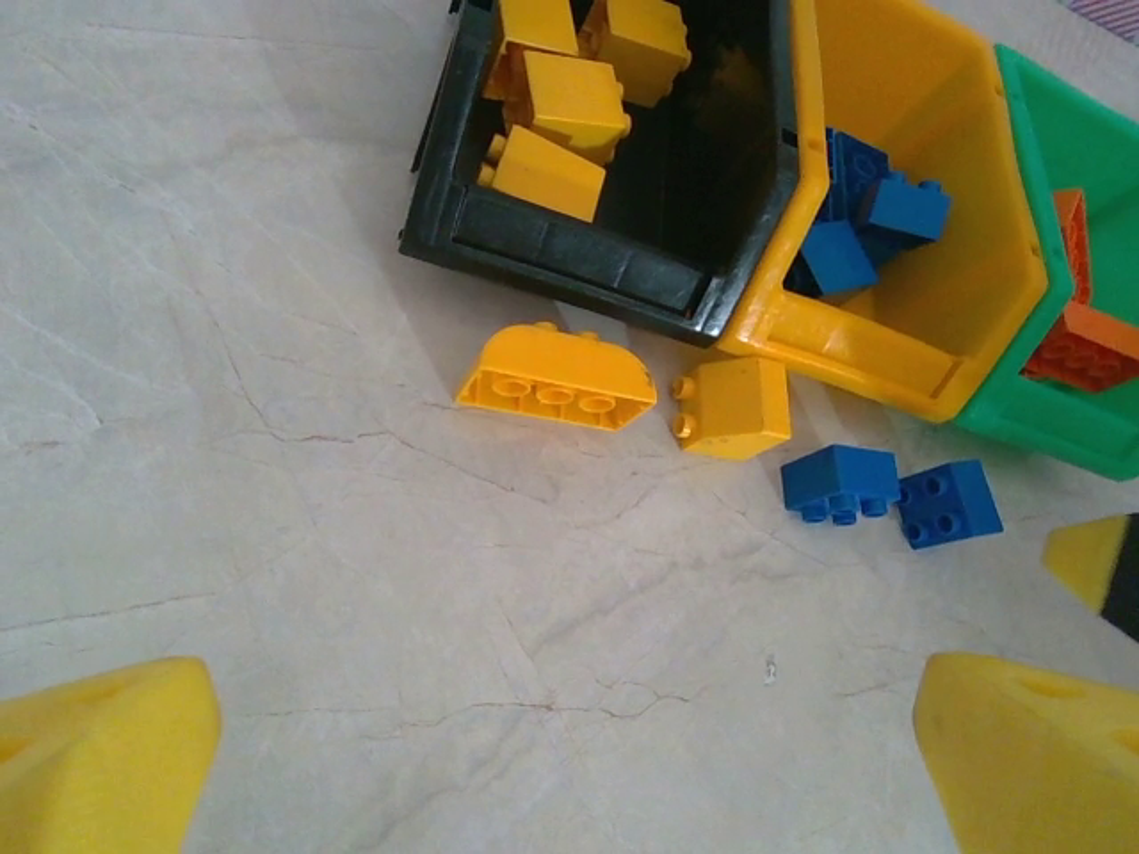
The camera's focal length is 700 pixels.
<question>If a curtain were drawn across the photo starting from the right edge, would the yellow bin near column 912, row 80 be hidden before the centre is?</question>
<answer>yes</answer>
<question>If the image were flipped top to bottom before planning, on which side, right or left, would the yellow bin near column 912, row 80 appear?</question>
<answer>right</answer>
